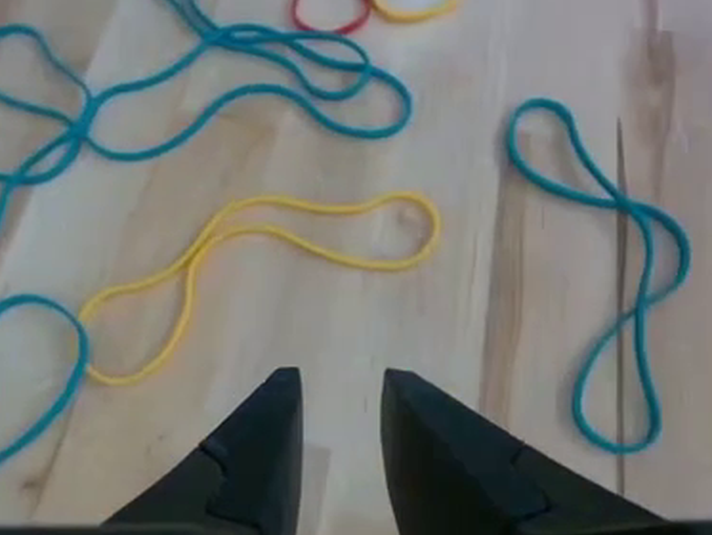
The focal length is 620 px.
- Point column 331, row 171 vs point column 447, row 379, which is nearer the lens?
a. point column 447, row 379
b. point column 331, row 171
- a
- Point column 556, row 121 vs point column 226, row 316, which is nearer the lens?
a. point column 556, row 121
b. point column 226, row 316
- b
- Please tell me the depth of point column 115, row 64 as seen from the camera.
a. 217.9cm
b. 53.4cm
c. 107.9cm
d. 26.4cm
- d
- What's the spatial distance between point column 115, row 64 and point column 331, row 171?
a. 15.5cm
b. 10.9cm
- b
- depth of point column 529, row 193
a. 111.0cm
b. 11.3cm
c. 24.2cm
d. 51.8cm
- c
